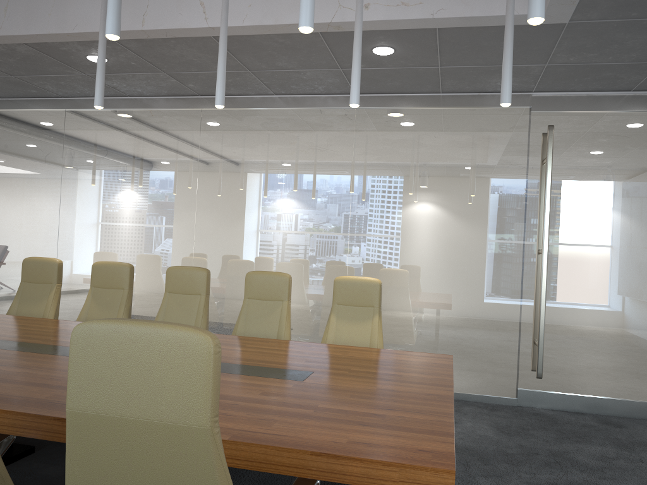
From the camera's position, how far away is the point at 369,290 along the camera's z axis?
16.1 ft

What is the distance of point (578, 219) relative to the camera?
618 cm

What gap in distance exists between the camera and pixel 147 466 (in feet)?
5.02

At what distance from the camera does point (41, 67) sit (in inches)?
248

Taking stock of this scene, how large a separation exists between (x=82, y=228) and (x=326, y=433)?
6.28 metres

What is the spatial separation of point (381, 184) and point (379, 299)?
2103 millimetres

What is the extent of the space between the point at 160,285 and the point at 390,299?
2971 millimetres

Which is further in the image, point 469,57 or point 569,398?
point 569,398

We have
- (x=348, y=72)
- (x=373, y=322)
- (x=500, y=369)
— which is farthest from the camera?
(x=500, y=369)

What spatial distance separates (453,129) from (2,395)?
209 inches

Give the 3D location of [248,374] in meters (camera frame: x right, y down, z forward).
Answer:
(-0.43, 0.75, 3.20)

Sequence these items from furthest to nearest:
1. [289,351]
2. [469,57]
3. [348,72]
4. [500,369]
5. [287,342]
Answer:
[500,369] > [348,72] > [469,57] > [287,342] > [289,351]

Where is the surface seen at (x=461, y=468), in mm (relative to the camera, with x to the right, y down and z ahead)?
(1060, 1740, 4304)

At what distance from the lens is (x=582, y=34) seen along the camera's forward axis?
15.1 feet

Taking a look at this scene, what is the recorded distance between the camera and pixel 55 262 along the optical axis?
18.3 feet

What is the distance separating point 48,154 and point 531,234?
250 inches

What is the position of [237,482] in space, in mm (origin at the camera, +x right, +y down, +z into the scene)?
(-593, 1648, 3851)

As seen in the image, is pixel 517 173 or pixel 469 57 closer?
pixel 469 57

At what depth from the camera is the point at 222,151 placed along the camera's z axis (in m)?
7.10

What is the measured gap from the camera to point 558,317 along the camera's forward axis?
244 inches

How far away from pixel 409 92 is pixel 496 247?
2.04m

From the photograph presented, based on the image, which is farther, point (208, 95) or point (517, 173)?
point (208, 95)

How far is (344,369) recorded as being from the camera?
11.3 feet
